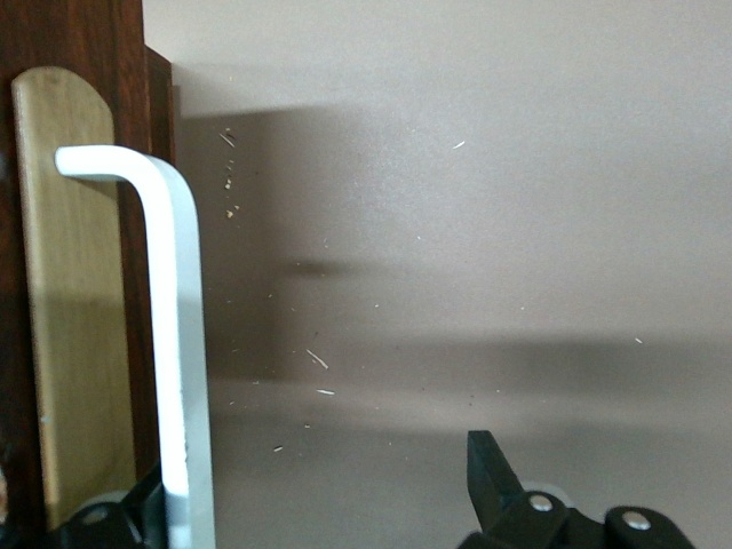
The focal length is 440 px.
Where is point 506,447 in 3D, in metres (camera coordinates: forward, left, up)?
(0.256, -0.079, -0.098)

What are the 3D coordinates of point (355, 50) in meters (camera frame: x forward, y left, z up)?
(0.251, 0.008, 0.130)

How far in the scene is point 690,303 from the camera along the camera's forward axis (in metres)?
0.230

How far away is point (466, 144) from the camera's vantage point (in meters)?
0.245

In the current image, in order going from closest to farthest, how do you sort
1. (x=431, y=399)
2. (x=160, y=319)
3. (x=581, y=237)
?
(x=160, y=319) < (x=581, y=237) < (x=431, y=399)

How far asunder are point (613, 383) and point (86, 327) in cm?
24.8

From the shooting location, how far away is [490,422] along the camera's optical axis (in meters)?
0.256

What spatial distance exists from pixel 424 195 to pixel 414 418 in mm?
131

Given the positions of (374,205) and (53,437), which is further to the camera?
(374,205)

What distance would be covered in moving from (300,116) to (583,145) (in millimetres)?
159

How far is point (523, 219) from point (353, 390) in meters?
0.140

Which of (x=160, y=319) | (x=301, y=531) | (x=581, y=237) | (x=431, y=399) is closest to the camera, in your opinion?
(x=160, y=319)

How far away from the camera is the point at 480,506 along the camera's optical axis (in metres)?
0.134

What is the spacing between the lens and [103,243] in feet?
0.429

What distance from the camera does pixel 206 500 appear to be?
12.6 centimetres

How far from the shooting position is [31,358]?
11.3 cm

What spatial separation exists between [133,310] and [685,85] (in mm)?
272

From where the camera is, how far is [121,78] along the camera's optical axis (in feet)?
0.485

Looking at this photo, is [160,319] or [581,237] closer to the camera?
[160,319]

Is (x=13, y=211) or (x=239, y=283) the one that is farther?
(x=239, y=283)

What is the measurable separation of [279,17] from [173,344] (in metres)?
0.226

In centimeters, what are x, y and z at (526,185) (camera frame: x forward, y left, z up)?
(24.1, -8.6, 5.1)

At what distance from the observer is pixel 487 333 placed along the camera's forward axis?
0.826 ft
